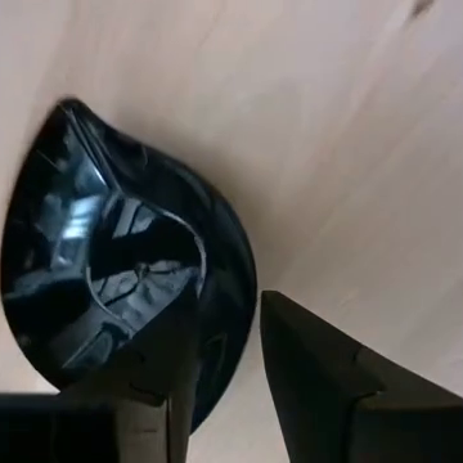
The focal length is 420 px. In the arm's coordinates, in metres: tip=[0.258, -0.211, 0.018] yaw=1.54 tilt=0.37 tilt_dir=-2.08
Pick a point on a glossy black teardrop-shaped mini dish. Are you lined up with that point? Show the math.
Glossy black teardrop-shaped mini dish: at (109, 302)
Going straight down, the gripper lands at: (225, 295)
Gap right in the image ≈ -0.038 m
Gap up in the image ≈ -0.006 m
Image right, in the arm's axes = (cos(yaw), sin(yaw)) = (cos(1.54), sin(1.54)) = (0.031, 1.000)
Image up, in the arm's axes = (-sin(yaw), cos(yaw)) = (-1.000, 0.031)
Move = gap right × image right + gap up × image up = -0.038 × (0.031, 1.000) + (-0.006) × (-1.000, 0.031) = (0.005, -0.038) m
Target = tip + move = (0.258, -0.211) + (0.005, -0.038) = (0.263, -0.249) m
Distance to move = √(0.005² + (-0.038)²) = 0.038 m
Lined up (within 0.02 m)? 0.038 ≥ 0.02, so no
